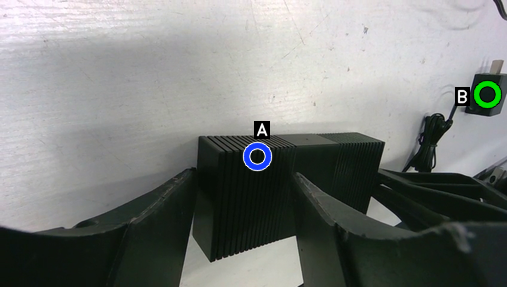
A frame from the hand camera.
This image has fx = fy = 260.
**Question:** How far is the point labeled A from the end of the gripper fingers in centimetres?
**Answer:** 1.7 centimeters.

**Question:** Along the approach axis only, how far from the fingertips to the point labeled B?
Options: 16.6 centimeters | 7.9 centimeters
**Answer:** 16.6 centimeters

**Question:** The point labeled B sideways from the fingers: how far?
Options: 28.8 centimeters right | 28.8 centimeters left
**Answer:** 28.8 centimeters right

